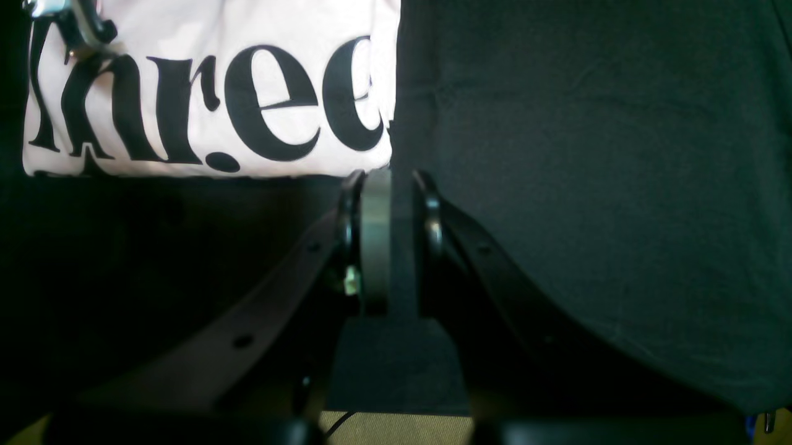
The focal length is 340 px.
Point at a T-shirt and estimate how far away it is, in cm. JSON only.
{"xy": [204, 36], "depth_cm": 19.0}
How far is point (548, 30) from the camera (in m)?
0.21
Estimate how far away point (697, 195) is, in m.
0.23
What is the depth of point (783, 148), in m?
0.23
